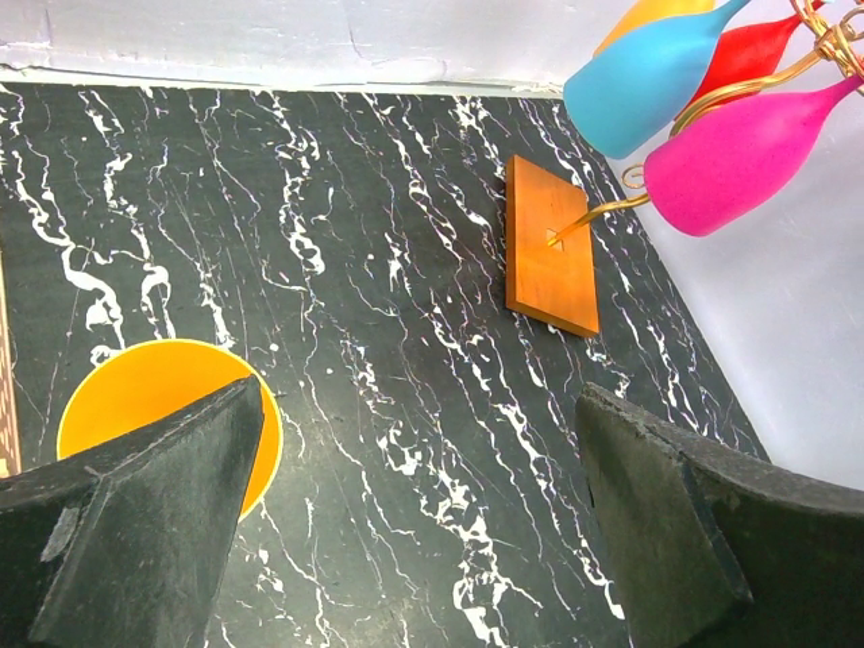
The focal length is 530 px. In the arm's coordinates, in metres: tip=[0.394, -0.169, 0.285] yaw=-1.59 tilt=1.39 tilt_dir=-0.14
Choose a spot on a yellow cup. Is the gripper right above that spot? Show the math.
Yellow cup: at (151, 378)
Going straight down, the gripper lands at: (213, 513)
Gap right in the picture ≈ -0.063 m
Gap up in the picture ≈ 0.037 m
Picture right, in the arm's axes = (cos(yaw), sin(yaw)) = (cos(-1.59), sin(-1.59)) = (-0.019, -1.000)
Picture up, in the arm's axes = (-sin(yaw), cos(yaw)) = (1.000, -0.019)
Move = gap right × picture right + gap up × picture up = -0.063 × (-0.019, -1.000) + 0.037 × (1.000, -0.019) = (0.038, 0.062) m
Target = tip + move = (0.394, -0.169) + (0.038, 0.062) = (0.432, -0.107) m
Distance to move = √(0.038² + 0.062²) = 0.073 m
Lined up (within 0.02 m)? 0.073 ≥ 0.02, so no
